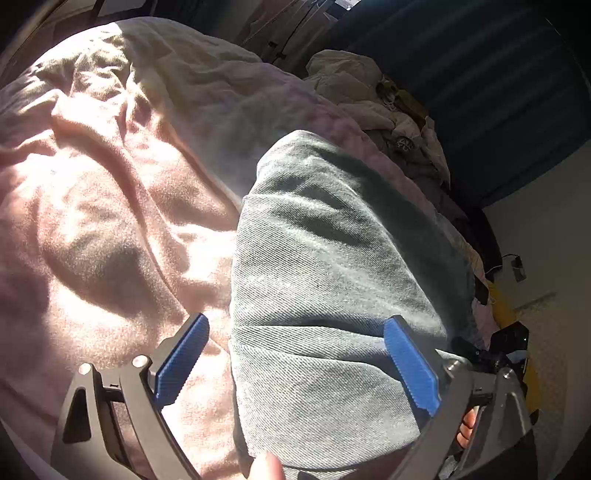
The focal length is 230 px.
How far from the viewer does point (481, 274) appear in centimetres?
57.4

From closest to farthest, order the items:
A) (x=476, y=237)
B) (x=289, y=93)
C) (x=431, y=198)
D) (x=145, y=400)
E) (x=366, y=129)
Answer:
(x=145, y=400) < (x=289, y=93) < (x=366, y=129) < (x=431, y=198) < (x=476, y=237)

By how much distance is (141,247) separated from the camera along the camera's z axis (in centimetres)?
12.3

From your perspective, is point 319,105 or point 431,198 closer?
point 319,105

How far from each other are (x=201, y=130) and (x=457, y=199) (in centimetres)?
188.7

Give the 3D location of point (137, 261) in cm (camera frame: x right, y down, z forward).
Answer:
(-9.9, 0.6, 11.8)

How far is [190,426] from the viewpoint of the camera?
3.97 inches

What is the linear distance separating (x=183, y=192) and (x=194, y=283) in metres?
0.073

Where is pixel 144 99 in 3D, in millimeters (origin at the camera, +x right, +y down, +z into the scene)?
(-156, -159, 156)

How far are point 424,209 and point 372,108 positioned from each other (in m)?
0.568

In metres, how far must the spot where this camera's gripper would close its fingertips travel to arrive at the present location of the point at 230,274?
0.061

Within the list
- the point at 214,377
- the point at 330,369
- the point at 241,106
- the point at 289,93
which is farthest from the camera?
the point at 289,93

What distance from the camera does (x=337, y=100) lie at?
0.718m

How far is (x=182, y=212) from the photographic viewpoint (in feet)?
0.513

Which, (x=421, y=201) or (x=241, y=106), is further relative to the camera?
(x=421, y=201)

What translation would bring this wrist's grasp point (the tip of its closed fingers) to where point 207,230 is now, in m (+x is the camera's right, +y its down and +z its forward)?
(-0.068, -0.051, 0.036)

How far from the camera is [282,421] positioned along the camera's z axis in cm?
8.6

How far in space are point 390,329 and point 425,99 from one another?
147.4 centimetres

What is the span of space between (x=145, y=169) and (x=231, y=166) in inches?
3.18

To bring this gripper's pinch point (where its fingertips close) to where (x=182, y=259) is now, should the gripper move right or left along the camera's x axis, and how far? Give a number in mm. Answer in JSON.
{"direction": "left", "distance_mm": 78}

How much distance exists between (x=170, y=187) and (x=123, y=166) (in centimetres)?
4.4

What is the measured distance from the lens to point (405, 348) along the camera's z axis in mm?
86

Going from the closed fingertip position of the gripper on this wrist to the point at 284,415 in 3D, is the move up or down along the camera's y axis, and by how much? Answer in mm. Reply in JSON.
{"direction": "down", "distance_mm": 43}

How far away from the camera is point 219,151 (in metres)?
0.194

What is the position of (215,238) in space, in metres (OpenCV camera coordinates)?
(-0.061, -0.011, 0.168)

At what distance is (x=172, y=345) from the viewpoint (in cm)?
7.8

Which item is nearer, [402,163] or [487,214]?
[402,163]
